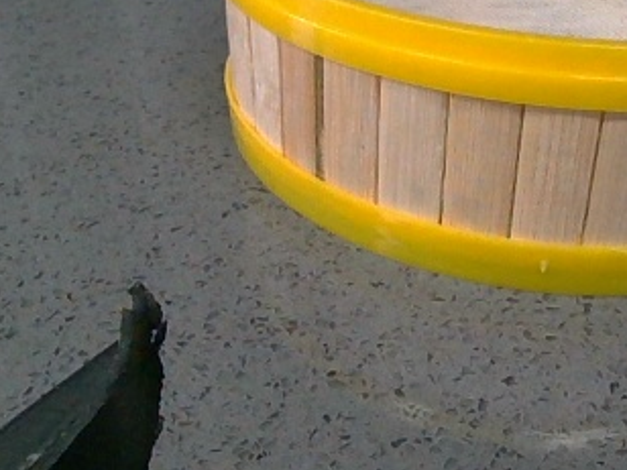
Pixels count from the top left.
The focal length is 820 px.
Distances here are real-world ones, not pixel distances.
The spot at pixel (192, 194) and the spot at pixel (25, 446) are 16 centimeters apart.
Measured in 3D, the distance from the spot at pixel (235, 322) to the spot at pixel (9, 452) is 12 centimeters.
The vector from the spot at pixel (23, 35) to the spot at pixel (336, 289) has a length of 21 centimeters.
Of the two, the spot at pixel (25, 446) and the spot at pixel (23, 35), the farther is the spot at pixel (23, 35).
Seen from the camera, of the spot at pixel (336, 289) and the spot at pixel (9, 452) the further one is the spot at pixel (336, 289).
